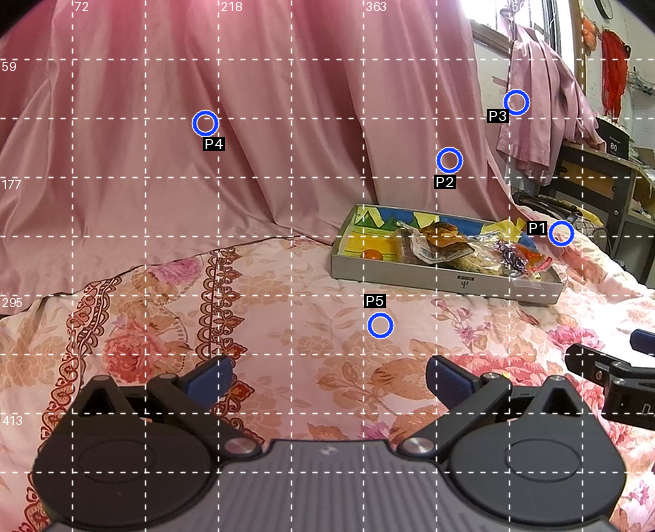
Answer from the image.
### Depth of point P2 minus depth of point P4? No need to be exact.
roughly 103 mm

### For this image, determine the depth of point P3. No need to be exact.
roughly 671 mm

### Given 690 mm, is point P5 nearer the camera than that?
yes

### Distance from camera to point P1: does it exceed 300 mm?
yes

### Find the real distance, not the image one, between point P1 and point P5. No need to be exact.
roughly 472 mm

